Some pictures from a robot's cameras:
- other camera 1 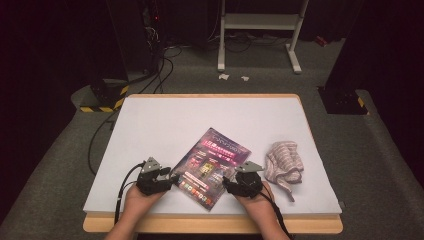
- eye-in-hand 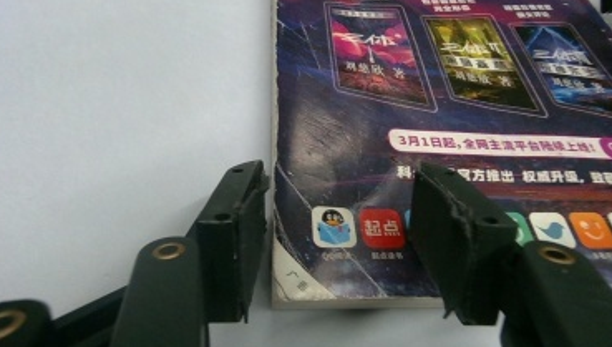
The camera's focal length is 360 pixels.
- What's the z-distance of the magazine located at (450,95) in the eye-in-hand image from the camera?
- 13.5 centimetres
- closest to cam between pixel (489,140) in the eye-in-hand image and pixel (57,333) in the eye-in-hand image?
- pixel (57,333) in the eye-in-hand image
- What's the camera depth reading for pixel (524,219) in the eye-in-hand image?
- 10.1 centimetres
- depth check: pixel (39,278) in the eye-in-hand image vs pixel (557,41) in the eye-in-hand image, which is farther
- pixel (557,41) in the eye-in-hand image
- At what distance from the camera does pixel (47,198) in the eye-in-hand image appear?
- 10.7 centimetres
